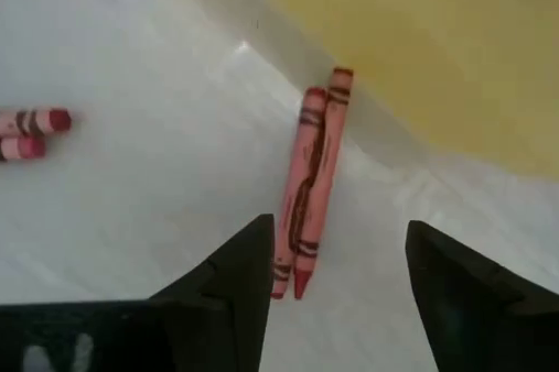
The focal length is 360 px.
How far forward along the gripper's pointing direction does the thin pink wax crayon at pixel x=39, y=122 sit relative to the gripper's fingertips (centimeters)? Answer: 3.0
If I want the fingers aimed exactly at the thin pink wax crayon at pixel x=39, y=122, how do I shift them without going forward (centimeters)? Answer: 10.8 left, then 2.9 up
